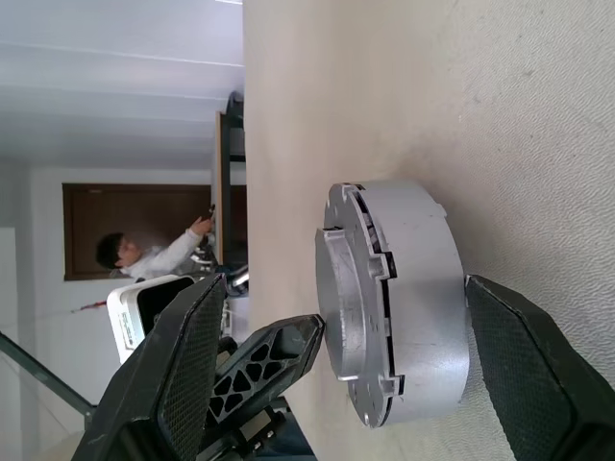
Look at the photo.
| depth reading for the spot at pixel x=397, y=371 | 104mm |
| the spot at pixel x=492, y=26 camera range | 118mm |
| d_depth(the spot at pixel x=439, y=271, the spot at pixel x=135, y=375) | 33mm |
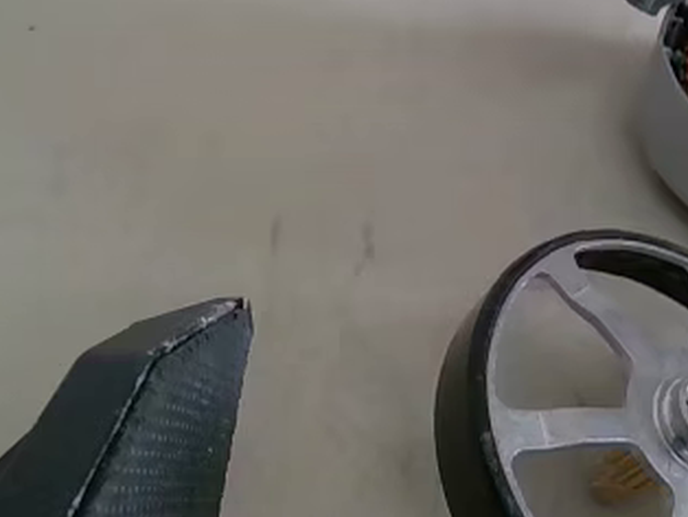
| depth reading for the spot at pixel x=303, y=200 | 207mm |
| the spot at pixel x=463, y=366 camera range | 135mm |
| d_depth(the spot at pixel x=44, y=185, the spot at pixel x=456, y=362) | 66mm |
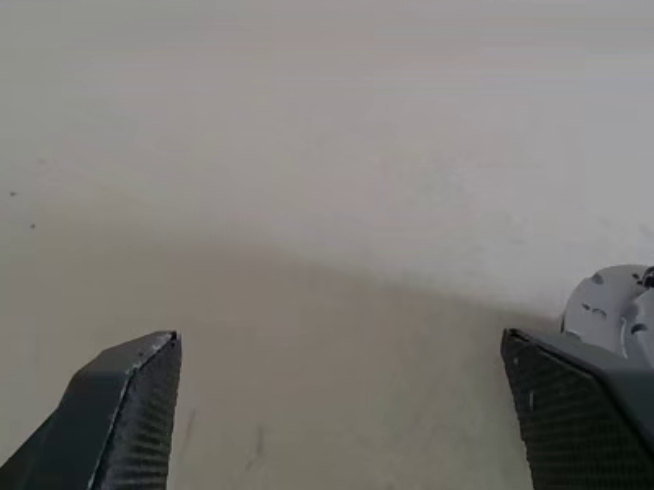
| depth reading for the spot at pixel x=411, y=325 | 238mm |
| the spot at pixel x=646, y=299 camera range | 226mm |
